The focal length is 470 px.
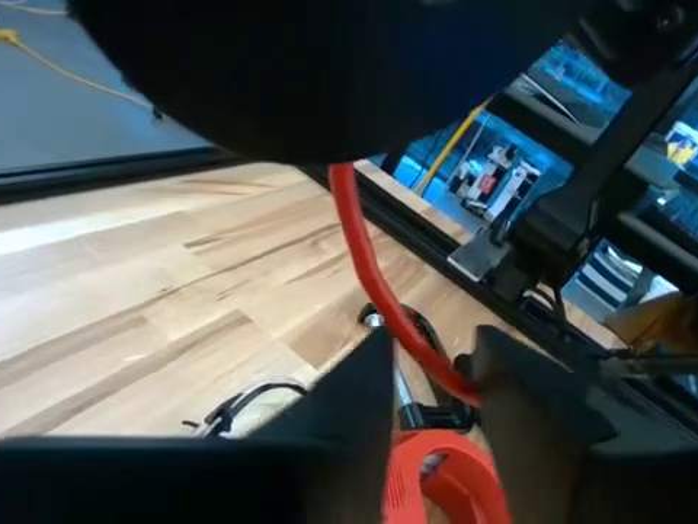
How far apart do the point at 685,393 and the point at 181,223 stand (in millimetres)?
645

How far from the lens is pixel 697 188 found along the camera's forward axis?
2609mm

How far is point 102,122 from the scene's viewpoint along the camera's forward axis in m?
2.20

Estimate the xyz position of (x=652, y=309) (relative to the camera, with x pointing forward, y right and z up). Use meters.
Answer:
(1.215, 0.823, -0.128)

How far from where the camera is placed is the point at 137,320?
358 mm

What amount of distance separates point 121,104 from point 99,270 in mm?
2366

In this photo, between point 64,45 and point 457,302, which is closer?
point 457,302

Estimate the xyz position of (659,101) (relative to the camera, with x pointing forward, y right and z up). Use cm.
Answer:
(43.8, 30.4, 15.7)

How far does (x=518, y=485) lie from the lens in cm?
7.6

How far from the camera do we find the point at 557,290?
0.59m

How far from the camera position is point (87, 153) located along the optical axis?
6.461 ft

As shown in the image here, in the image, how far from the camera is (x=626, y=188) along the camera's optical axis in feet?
2.78

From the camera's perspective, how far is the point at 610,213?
86.0cm

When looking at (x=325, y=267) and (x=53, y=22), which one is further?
(x=53, y=22)

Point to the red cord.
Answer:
(358, 249)

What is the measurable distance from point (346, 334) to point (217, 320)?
0.12 m

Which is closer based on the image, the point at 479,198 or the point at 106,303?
the point at 106,303

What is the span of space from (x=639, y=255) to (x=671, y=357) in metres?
0.39
